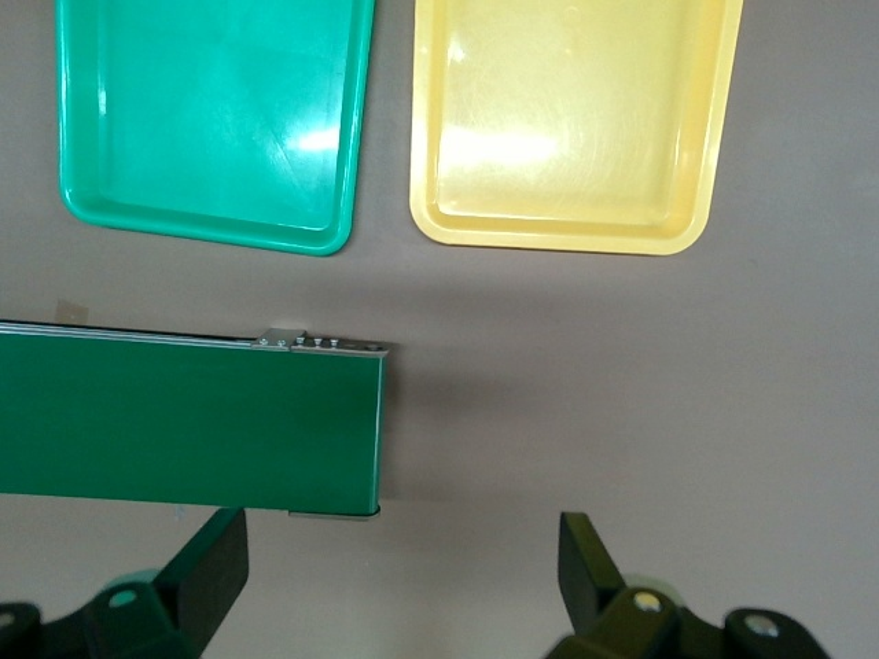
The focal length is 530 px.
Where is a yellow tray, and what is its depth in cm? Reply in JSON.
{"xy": [569, 116], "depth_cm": 47.1}
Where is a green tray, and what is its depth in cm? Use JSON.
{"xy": [209, 116], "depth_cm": 46.7}
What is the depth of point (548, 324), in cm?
51.5
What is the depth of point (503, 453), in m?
0.55
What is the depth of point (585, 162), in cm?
48.0
